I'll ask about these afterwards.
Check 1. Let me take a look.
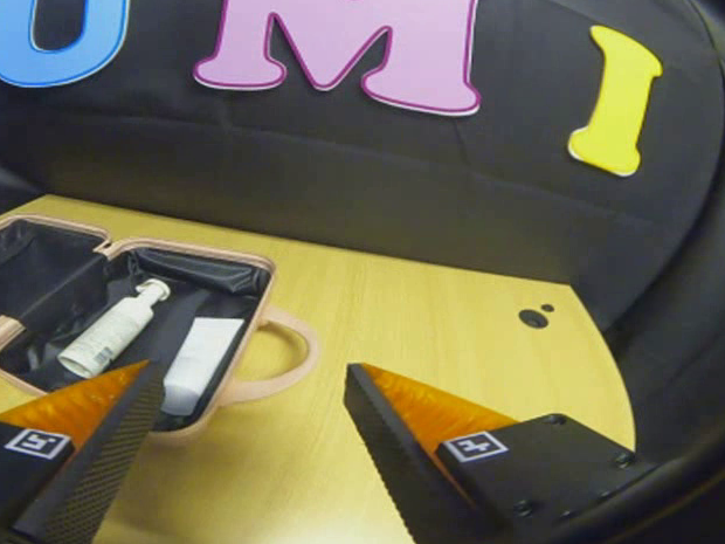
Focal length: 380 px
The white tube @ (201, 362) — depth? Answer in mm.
343

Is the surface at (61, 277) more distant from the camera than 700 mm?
No

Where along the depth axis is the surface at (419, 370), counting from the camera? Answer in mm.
445

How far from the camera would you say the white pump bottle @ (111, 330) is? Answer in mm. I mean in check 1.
318

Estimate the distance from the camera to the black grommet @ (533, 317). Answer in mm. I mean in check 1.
599

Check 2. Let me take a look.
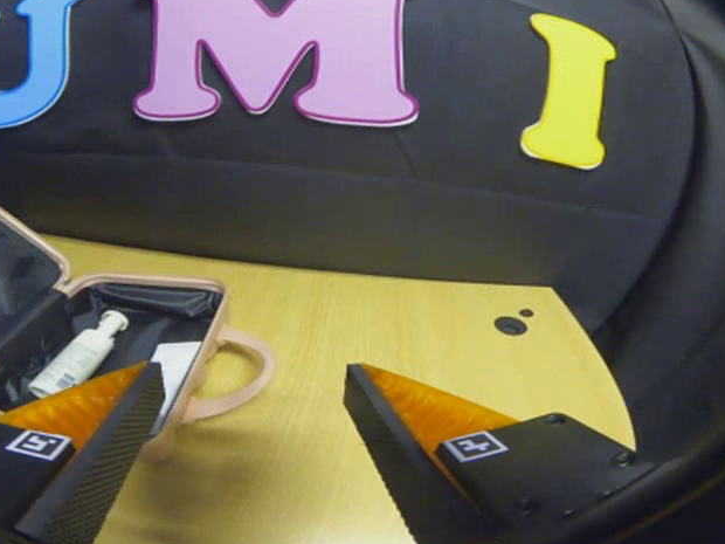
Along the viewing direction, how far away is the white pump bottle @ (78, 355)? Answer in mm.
314

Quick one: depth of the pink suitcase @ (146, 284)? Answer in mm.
436

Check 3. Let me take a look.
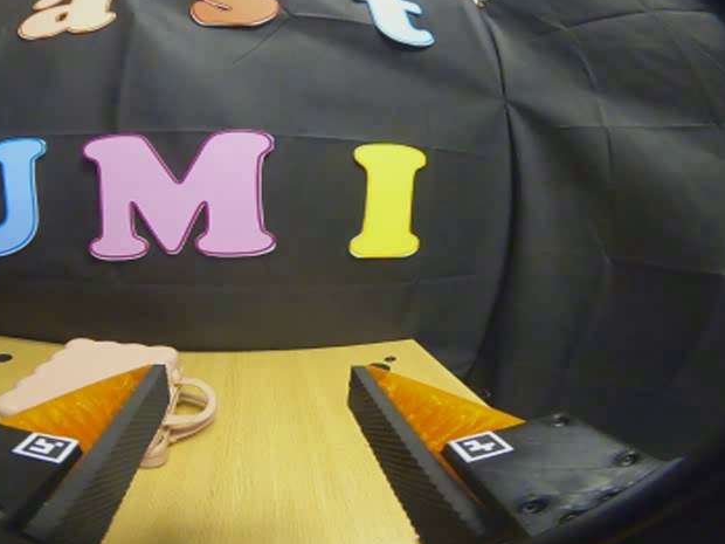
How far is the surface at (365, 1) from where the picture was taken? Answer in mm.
697

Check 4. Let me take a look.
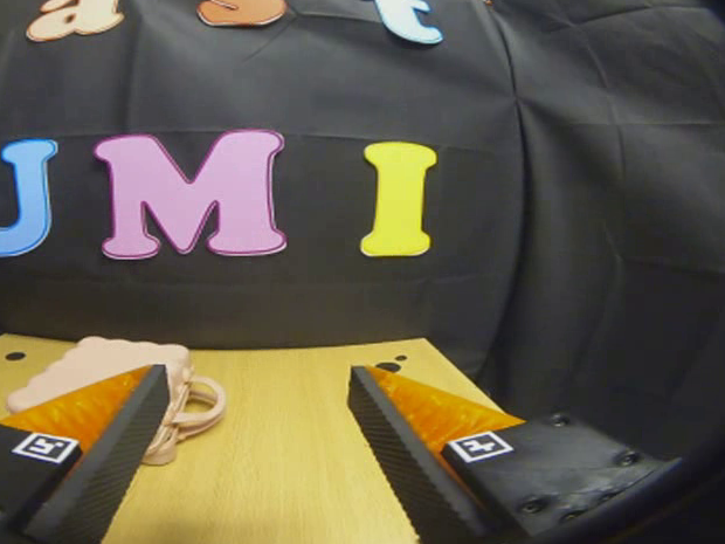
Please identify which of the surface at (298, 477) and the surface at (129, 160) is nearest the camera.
surface at (298, 477)

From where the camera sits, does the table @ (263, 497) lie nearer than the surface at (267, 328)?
Yes

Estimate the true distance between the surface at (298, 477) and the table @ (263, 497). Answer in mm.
67

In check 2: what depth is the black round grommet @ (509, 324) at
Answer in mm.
581

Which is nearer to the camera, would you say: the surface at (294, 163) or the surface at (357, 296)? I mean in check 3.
surface at (294, 163)

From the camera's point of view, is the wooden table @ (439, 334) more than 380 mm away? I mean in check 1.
Yes

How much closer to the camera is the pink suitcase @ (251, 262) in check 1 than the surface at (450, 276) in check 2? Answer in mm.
193

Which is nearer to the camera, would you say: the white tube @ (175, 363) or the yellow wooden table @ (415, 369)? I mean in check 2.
white tube

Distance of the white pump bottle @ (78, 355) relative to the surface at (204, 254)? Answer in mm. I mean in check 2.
306

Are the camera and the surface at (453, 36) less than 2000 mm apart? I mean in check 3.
Yes

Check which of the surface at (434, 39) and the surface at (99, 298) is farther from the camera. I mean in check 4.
surface at (434, 39)

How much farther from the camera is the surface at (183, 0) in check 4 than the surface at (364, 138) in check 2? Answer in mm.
70

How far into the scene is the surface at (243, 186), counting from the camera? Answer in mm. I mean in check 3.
680

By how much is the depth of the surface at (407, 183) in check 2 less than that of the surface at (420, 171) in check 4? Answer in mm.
309

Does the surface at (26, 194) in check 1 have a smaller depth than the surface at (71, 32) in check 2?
No

